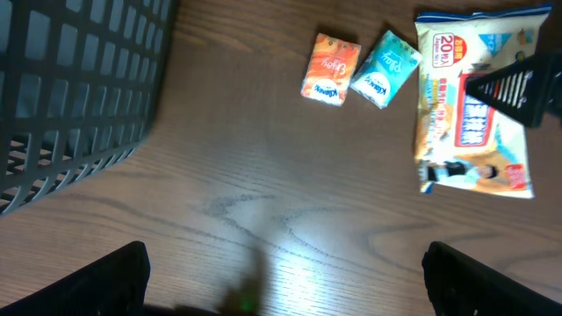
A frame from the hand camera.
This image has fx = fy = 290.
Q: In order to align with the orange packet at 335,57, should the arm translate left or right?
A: Hmm, right.
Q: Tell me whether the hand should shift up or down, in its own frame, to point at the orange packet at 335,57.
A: Go up.
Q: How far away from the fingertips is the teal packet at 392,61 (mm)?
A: Estimated at 299 millimeters.
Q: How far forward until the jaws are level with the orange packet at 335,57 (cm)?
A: 27.7 centimeters in the pointing direction.
